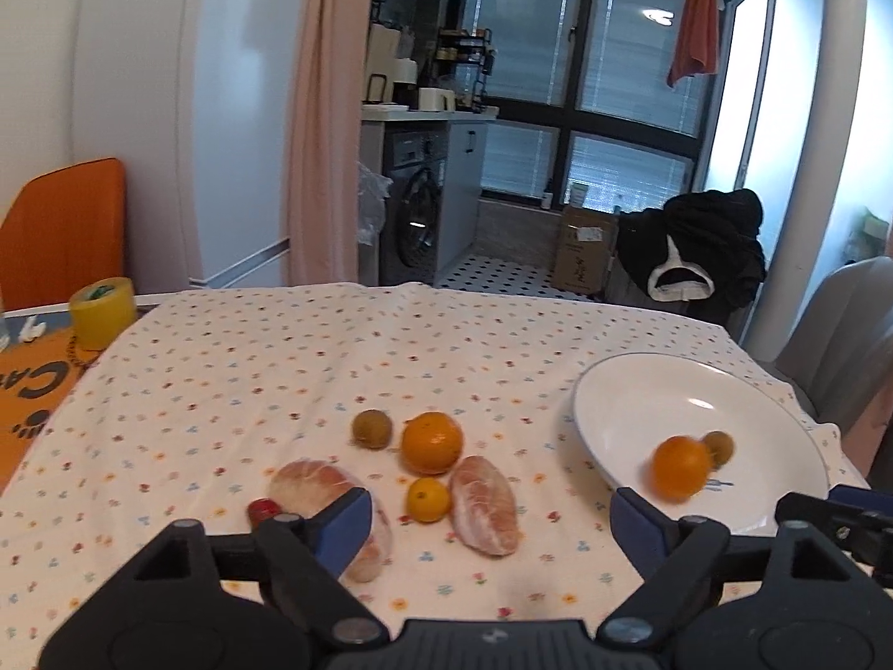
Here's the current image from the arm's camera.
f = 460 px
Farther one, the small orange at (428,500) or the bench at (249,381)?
The bench is further.

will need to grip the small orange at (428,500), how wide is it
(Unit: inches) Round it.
It's about 1 in across.

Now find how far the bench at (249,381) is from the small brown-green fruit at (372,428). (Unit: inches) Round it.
roughly 5 in

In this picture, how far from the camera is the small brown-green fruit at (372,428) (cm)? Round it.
Estimated at 30 cm.

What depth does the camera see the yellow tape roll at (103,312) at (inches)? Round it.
Roughly 13 in.

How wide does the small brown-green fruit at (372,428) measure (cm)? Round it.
Somewhere near 3 cm.

